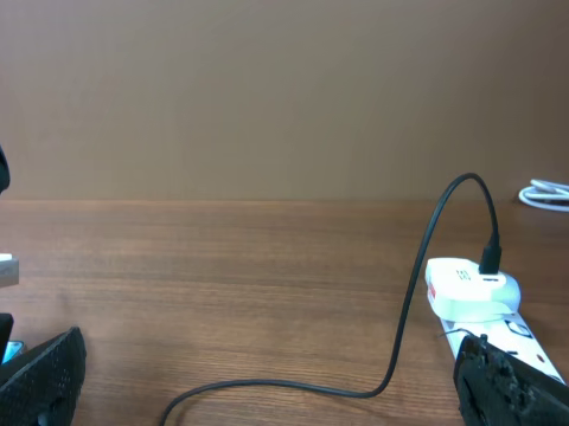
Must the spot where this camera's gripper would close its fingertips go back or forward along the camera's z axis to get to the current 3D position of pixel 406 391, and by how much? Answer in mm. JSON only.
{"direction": "forward", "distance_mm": 211}

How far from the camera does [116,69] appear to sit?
0.572 metres

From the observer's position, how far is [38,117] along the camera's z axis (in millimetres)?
615

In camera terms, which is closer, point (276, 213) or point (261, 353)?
point (261, 353)

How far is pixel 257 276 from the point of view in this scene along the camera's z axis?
1.478ft

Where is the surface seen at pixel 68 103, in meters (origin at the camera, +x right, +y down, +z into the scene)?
(-0.347, -0.176, 0.601)

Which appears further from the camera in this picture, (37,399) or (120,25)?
(120,25)

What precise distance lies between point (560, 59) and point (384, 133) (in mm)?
243

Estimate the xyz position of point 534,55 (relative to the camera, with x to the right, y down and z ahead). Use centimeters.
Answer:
(33.6, -21.4, 52.6)

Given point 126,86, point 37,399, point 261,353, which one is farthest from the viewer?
point 126,86

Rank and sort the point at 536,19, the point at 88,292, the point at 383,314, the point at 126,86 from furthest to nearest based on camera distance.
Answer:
the point at 126,86
the point at 536,19
the point at 88,292
the point at 383,314

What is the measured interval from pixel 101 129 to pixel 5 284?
0.364 meters

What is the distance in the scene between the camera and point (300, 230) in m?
0.549

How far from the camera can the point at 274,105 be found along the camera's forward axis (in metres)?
0.581

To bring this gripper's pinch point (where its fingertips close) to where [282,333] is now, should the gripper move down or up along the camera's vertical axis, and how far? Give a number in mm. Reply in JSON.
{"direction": "down", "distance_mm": 79}

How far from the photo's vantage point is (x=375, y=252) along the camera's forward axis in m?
0.493

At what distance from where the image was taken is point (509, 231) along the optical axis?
53.5 cm

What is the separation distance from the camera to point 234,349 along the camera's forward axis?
13.65 inches

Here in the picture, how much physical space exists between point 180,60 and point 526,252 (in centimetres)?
53.7

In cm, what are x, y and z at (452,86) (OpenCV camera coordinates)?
(23.8, -17.9, 55.2)

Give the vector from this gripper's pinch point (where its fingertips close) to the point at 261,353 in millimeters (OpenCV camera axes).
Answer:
(-17, 91, 249)

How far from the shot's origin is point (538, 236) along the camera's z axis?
20.61 inches

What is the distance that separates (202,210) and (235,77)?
21.2 cm

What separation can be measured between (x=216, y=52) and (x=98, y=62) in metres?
0.183

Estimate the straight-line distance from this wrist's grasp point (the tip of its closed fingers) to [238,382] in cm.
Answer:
24.5

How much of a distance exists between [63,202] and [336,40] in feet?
1.729

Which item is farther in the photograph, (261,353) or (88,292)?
(88,292)
